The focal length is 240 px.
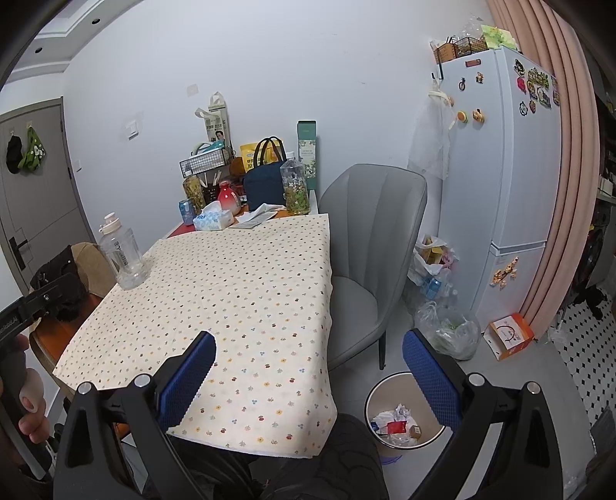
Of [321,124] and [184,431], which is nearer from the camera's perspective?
[184,431]

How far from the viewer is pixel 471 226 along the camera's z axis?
0.944 m

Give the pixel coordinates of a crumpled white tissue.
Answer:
(262, 210)

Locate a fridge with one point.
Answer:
(508, 161)

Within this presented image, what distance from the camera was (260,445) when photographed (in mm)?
227

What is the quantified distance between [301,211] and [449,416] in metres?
0.842

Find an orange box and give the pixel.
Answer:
(510, 334)

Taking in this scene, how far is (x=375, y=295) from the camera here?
856 millimetres

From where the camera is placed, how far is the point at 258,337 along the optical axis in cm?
38.8

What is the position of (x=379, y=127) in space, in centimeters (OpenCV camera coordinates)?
(36.8, -70.5, 103.8)

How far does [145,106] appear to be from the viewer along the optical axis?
0.931m

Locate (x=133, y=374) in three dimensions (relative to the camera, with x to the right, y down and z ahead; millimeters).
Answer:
(-327, 207, 318)

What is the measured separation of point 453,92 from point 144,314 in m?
1.472

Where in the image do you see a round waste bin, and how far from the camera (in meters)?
(369,407), 0.566 meters

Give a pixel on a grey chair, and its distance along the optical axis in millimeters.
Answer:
(370, 246), 861 millimeters

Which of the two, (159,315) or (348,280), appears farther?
(348,280)

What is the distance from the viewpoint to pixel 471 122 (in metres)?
0.721

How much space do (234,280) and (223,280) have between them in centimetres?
3.2

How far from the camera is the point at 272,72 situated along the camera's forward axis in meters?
0.896

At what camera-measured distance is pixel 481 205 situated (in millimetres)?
829

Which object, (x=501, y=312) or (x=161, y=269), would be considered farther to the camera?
(x=501, y=312)

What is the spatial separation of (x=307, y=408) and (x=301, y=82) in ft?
4.201
